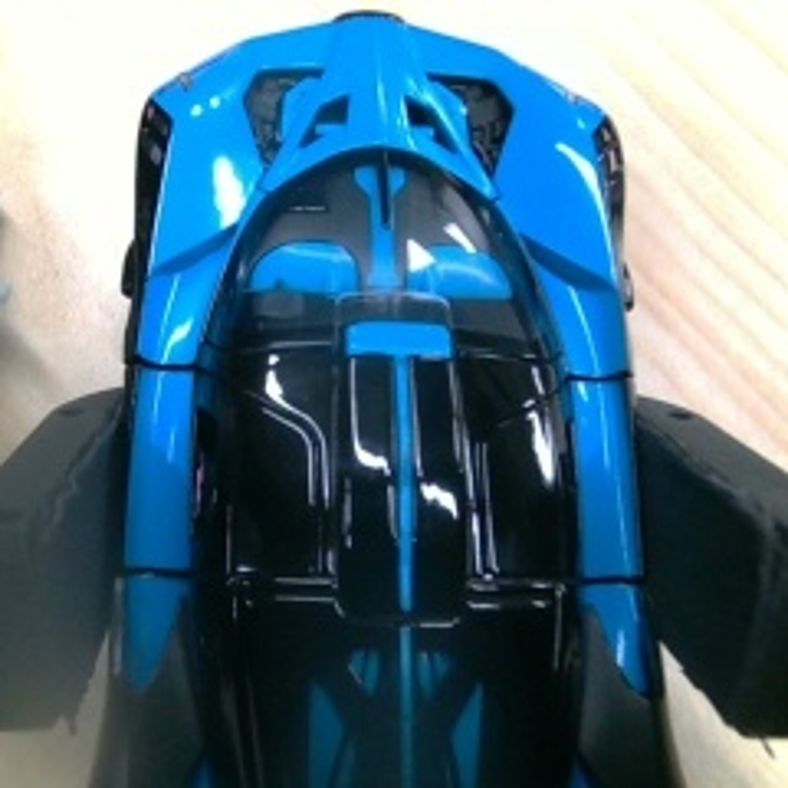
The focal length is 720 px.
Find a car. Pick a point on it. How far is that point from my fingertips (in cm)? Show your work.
Where the fingertips would meet: pixel (357, 435), depth ≈ 11.2 cm
Car: pixel (385, 632), depth ≈ 6.8 cm
Ahead = object depth - fingertip depth = 6.8 - 11.2 = -4.4 cm
Right of the fingertips ≈ -0.1 cm
Down from the fingertips ≈ 1.6 cm
Straight-line distance = sqrt(ahead^2 + right^2 + down^2) = sqrt((-4.4)^2 + (-0.1)^2 + 1.6^2) = 4.7 cm
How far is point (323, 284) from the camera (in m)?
0.08
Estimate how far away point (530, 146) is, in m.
0.09
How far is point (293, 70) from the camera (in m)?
0.09
